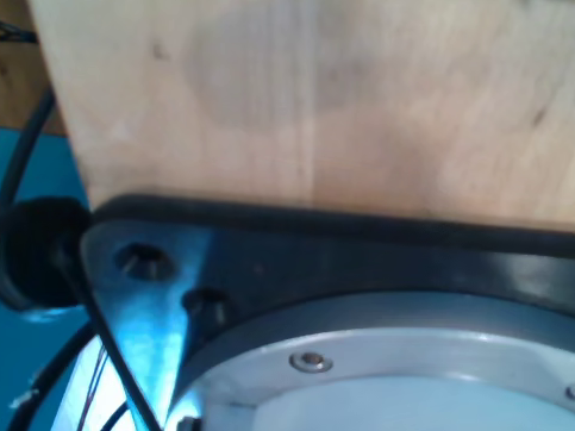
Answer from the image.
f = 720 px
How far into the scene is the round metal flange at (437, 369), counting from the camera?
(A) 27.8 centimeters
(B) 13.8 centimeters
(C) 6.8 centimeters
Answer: B
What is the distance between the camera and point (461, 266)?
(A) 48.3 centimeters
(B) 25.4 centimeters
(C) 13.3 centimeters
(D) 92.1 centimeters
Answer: C
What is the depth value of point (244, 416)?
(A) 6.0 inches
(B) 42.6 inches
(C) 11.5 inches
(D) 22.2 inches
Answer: A
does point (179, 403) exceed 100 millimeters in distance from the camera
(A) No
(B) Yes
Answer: B
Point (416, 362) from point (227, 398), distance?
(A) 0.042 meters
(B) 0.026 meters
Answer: A
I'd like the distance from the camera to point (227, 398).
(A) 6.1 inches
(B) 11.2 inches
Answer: A
